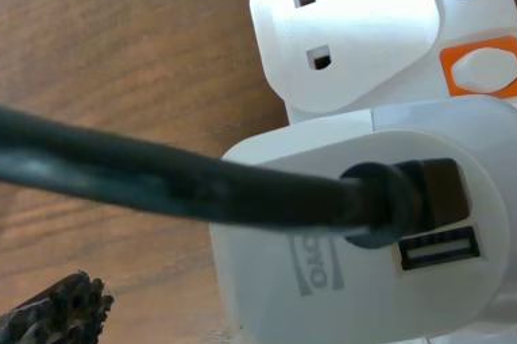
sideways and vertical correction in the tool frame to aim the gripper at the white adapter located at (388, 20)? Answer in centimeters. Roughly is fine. You'd move 2 centimeters right and 5 centimeters up.
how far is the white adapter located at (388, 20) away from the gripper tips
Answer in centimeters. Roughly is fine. That's about 7 centimeters.
